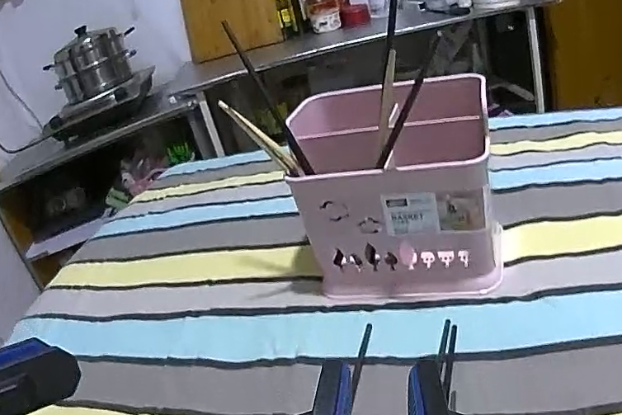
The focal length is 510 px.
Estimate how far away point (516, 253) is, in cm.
40.5
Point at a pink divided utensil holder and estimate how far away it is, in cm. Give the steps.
Pixel: (412, 229)
Endpoints: (296, 202), (488, 183)
Apparent span = sqrt((488 - 296)^2 + (202 - 183)^2) = 193 px
Physical span: about 13.8 cm
Distance from the camera = focal length * physical span / apparent span = 510 * 13.8 / 193 = 36.5 cm
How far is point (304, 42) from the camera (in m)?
1.466
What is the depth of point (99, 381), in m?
0.376
